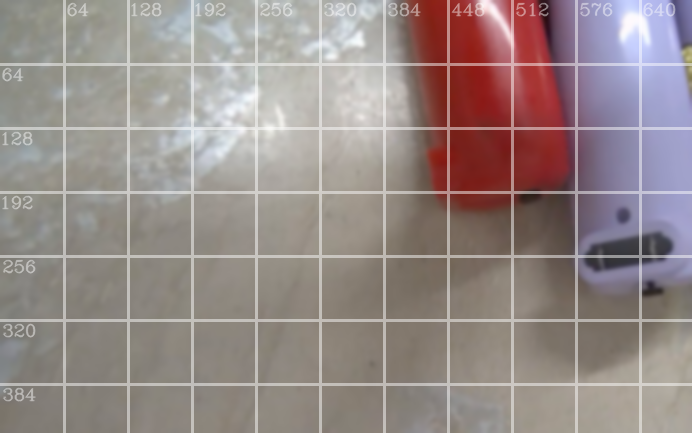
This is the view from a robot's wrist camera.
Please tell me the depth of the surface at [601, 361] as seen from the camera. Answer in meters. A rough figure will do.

Roughly 0.14 m.

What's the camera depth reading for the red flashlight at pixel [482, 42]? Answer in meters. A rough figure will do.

The depth is 0.13 m.

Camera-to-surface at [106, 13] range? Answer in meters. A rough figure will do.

The depth is 0.18 m.

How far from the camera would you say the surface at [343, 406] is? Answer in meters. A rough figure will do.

0.15 m from the camera.

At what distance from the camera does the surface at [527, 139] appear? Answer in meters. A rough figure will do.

I'd estimate 0.12 m.

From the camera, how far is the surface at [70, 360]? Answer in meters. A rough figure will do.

The surface at [70, 360] sits about 0.16 m away.

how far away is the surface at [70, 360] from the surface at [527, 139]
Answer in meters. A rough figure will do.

I'd say 0.13 m.

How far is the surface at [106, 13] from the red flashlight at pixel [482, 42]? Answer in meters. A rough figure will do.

Roughly 0.11 m in a straight line.

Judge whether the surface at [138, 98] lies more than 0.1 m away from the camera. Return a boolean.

True

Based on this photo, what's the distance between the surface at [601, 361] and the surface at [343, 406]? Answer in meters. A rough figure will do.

Just about 0.08 m.

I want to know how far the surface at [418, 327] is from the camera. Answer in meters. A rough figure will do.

0.15 m, roughly.

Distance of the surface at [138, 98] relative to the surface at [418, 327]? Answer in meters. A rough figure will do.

Estimated: 0.10 m.

